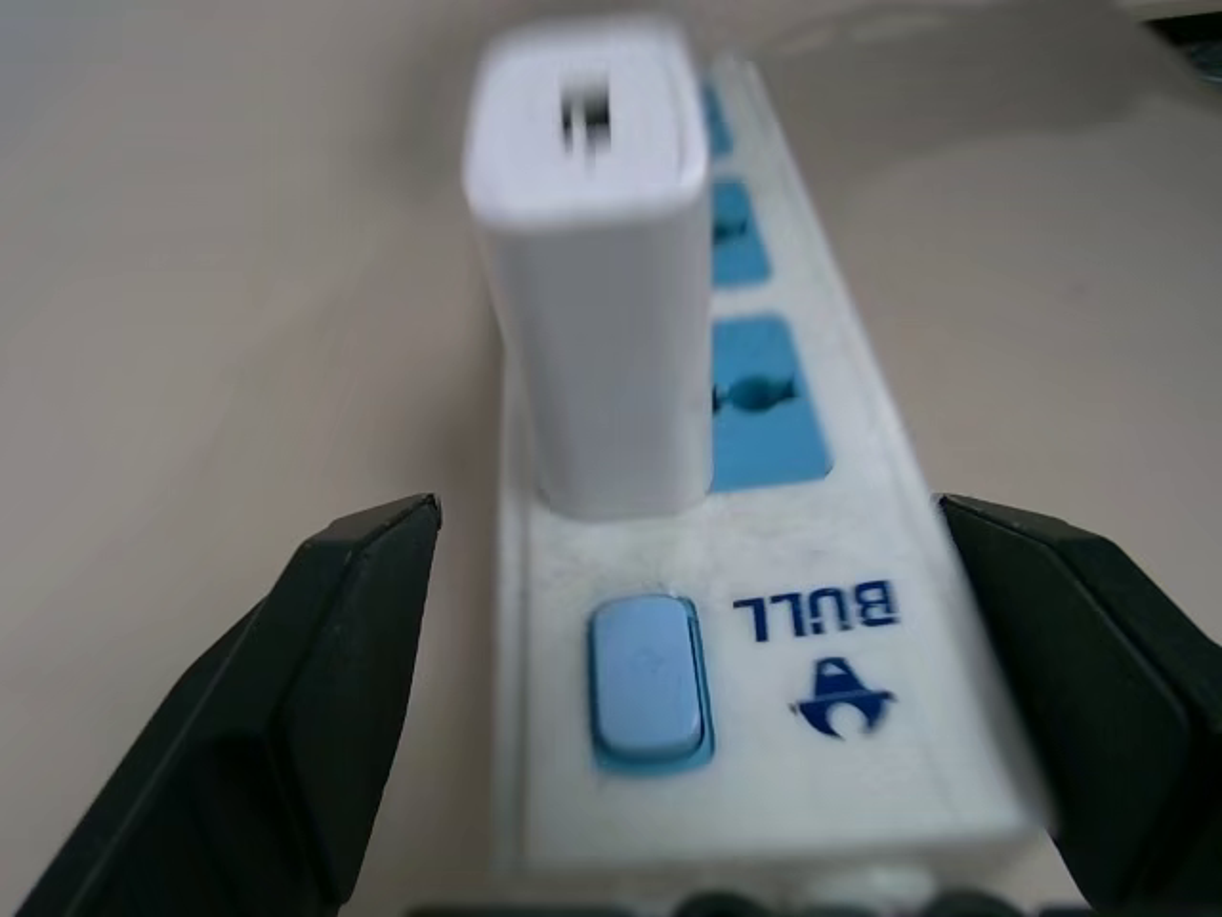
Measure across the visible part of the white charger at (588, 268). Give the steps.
Physical size ~ 2.3 cm
Opposite edges: (487, 274), (710, 262)
Size in the image = sqrt((710 - 487)**2 + (274 - 262)**2) = 223 px
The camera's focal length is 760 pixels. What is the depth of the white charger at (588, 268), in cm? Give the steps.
Depth = focal length * physical size / size in the image = 760 * 2.3 / 223 = 7.8 cm
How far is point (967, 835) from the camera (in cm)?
7.3
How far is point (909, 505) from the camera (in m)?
0.097
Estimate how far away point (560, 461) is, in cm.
9.2
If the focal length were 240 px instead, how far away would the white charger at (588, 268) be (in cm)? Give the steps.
Depth = focal length * physical size / size in the image = 240 * 2.3 / 223 = 2.5 cm
